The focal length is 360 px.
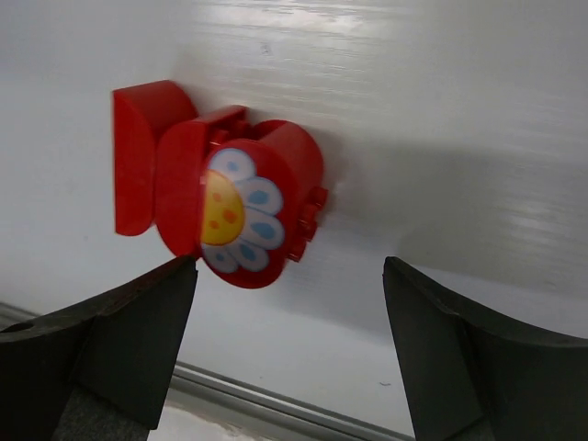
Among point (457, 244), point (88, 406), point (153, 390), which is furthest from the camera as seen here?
point (457, 244)

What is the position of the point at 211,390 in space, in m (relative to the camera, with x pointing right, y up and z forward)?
(-0.063, -0.119, 0.248)

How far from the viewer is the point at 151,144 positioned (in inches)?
5.15

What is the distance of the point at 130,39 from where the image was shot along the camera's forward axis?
0.493 ft

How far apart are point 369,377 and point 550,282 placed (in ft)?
0.331

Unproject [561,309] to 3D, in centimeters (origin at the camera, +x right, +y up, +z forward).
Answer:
(10.2, -3.6, 14.0)

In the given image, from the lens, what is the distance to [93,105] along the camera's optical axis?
0.172 metres

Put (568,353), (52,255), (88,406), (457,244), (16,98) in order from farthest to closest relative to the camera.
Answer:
(52,255)
(16,98)
(457,244)
(88,406)
(568,353)

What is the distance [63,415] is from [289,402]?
0.178m

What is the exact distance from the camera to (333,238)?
16.1cm

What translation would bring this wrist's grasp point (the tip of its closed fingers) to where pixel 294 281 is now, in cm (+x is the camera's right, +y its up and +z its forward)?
(0.2, -1.3, 3.1)

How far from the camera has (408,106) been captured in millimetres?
126

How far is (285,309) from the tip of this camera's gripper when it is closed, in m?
0.050

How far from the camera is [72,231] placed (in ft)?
0.728

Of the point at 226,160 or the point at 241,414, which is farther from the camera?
the point at 241,414

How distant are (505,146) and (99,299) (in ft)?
0.441

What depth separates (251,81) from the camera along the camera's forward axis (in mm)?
141

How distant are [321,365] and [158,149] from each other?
0.468 feet

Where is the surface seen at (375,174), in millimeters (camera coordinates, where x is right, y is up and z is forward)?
(29, 17, 141)

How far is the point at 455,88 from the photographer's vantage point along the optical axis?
11.9 cm

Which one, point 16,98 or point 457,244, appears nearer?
point 457,244

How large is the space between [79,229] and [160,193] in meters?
0.115

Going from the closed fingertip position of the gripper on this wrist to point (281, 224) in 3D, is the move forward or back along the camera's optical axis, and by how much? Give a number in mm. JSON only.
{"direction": "back", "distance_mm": 24}

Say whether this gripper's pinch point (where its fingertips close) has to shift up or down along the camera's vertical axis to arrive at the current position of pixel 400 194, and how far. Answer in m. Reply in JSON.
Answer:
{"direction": "up", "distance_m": 0.028}

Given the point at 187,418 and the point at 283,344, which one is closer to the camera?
the point at 283,344

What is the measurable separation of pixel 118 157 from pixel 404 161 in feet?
0.359

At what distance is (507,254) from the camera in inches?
5.44
